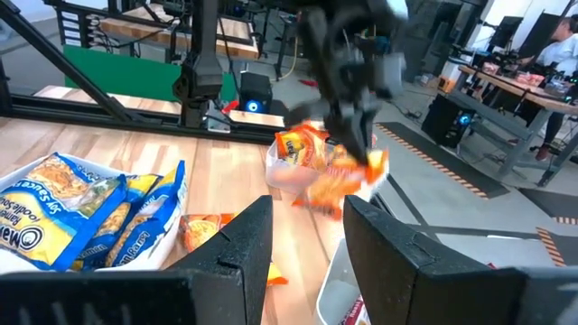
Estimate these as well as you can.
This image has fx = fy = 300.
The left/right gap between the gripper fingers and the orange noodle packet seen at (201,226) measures 12 cm to the left.
